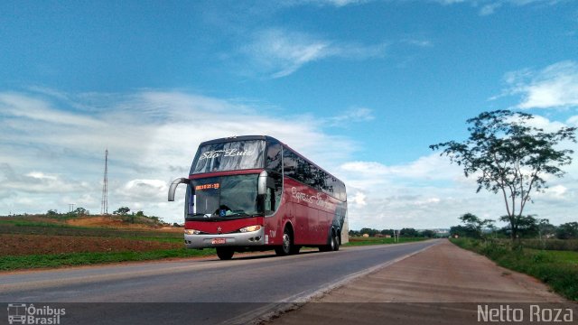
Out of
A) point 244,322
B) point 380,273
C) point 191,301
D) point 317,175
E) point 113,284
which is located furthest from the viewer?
point 317,175

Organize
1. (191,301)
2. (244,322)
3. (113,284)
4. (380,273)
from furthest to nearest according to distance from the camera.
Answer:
(380,273), (113,284), (191,301), (244,322)

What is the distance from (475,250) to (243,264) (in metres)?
29.5

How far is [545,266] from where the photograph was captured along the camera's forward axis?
14.1 metres

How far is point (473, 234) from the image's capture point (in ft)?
236

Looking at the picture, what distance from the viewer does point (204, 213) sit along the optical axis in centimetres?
1728

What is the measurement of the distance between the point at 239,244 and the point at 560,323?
12.1 m

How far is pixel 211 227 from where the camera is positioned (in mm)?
17062

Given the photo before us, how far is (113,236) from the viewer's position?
43969 millimetres

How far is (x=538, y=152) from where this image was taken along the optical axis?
30141 millimetres

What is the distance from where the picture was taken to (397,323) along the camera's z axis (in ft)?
17.9

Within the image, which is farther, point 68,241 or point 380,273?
point 68,241

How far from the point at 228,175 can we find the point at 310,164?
7339mm

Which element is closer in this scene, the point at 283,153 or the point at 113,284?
the point at 113,284

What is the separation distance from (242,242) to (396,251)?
15624 mm

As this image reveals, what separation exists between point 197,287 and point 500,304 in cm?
490

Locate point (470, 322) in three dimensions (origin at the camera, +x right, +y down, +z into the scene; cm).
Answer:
(218, 192, 570)

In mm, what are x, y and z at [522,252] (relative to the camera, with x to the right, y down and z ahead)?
(11393, 4385, 23203)

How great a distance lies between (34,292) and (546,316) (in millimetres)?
7654

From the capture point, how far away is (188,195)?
17.7 metres

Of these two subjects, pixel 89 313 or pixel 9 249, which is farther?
pixel 9 249

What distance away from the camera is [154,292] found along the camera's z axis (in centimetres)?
758

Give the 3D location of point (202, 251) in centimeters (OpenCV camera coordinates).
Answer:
(-557, 574, 3070)
